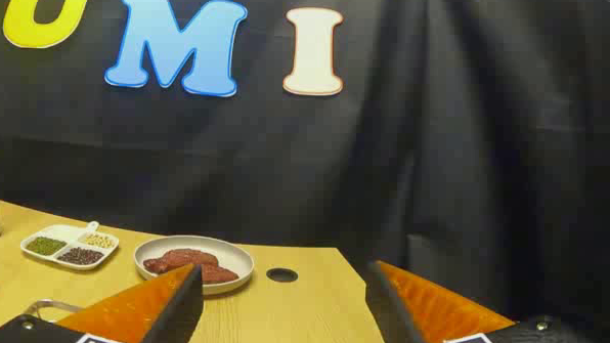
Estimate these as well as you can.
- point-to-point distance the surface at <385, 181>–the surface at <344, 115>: 23.6cm.
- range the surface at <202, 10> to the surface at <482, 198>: 90.8cm.
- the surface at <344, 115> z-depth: 87.9cm.
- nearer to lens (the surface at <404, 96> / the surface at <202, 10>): The surface at <202, 10>.
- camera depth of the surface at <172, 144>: 78.1cm.
